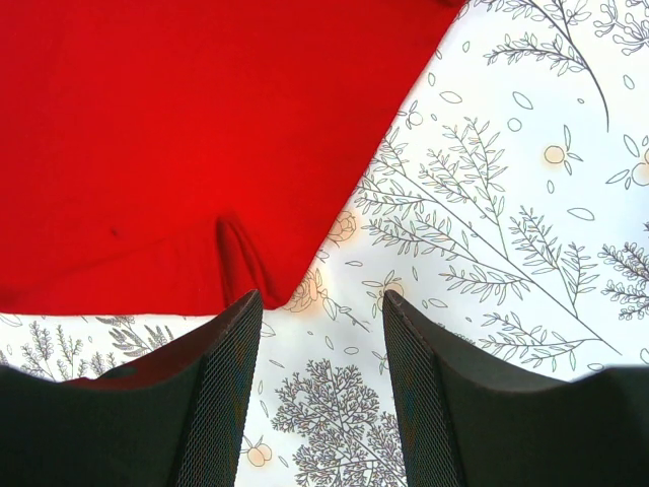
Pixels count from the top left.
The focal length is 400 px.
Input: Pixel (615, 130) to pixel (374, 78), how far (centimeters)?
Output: 11.0 centimeters
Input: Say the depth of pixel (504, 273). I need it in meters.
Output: 0.187 meters
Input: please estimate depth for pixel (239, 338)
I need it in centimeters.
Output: 10.9 centimeters
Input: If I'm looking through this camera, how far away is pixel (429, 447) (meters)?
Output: 0.082 meters
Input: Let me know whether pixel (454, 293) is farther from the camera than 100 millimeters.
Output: yes
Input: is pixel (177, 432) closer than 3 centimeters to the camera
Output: no
